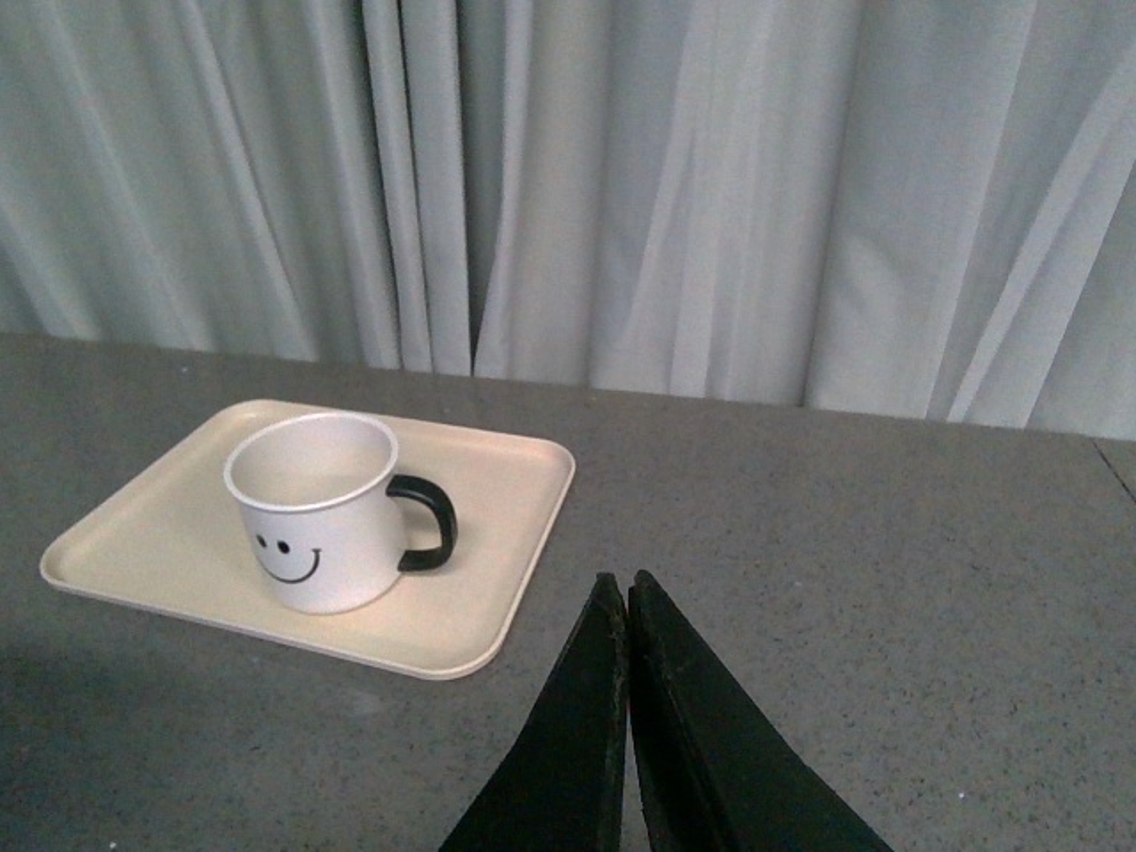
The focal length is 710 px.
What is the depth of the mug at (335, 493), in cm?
43.7
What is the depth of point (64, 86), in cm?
59.0
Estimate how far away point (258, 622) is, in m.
0.411
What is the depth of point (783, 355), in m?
0.621
